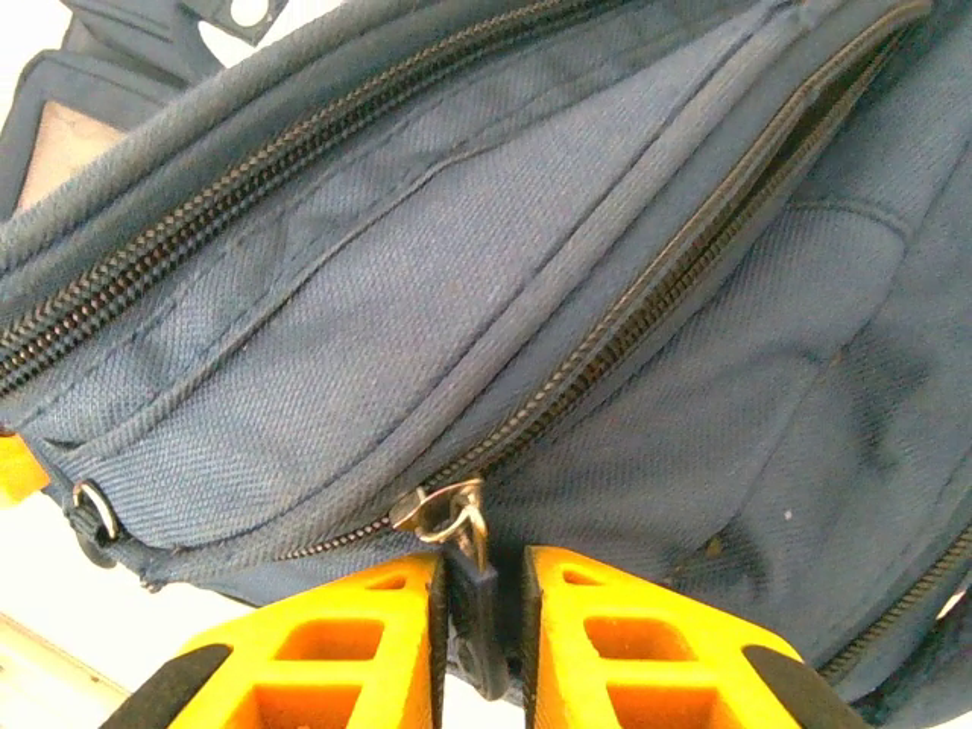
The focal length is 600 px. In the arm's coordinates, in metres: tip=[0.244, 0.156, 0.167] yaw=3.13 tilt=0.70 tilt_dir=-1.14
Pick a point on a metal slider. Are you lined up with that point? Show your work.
Metal slider: at (441, 509)
Going straight down, the gripper lands at: (486, 576)
Error right in the picture: about -0.004 m
Error up in the picture: about 0.011 m
Picture right, in the arm's axes = (cos(yaw), sin(yaw)) = (cos(3.13), sin(3.13)) = (-1.000, 0.012)
Picture up, in the arm's axes = (-sin(yaw), cos(yaw)) = (-0.012, -1.000)
Move = error right * picture right + error up * picture up = -0.004 * (-1.000, 0.012) + 0.011 * (-0.012, -1.000) = (0.004, -0.011) m
Goal = tip + move = (0.244, 0.156) + (0.004, -0.011) = (0.248, 0.145) m
Distance to move = sqrt(0.004^2 + (-0.011)^2) = 0.012 m
Lined up (within 0.02 m)? 0.012 < 0.02, so yes
